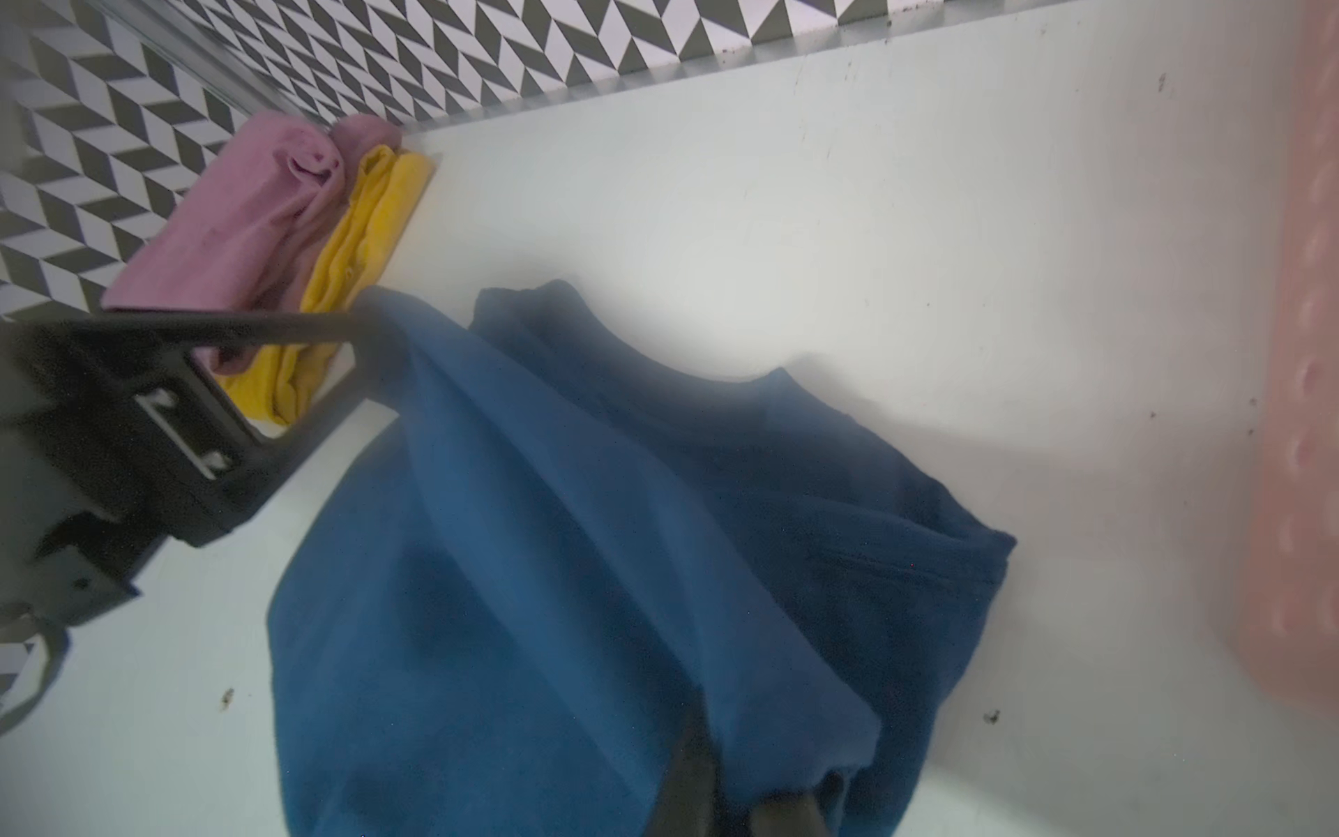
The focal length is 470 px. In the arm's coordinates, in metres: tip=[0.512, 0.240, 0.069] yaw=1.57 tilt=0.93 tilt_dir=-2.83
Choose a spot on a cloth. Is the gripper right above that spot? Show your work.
Cloth: pixel (230, 257)
Spot straight below the gripper: (771, 682)
Gap right in the picture ≈ -0.338 m
Gap up in the picture ≈ 0.228 m
Picture right, in the arm's axes = (cos(yaw), sin(yaw)) = (cos(1.57), sin(1.57)) = (0.001, 1.000)
Picture up, in the arm's axes = (-sin(yaw), cos(yaw)) = (-1.000, 0.001)
Move = gap right × picture right + gap up × picture up = -0.338 × (0.001, 1.000) + 0.228 × (-1.000, 0.001) = (-0.228, -0.338) m
Target = tip + move = (0.512, 0.240) + (-0.228, -0.338) = (0.284, -0.098) m
Length of the move = √((-0.228)² + (-0.338)²) = 0.408 m
Lined up (within 0.02 m)? 0.408 ≥ 0.02, so no
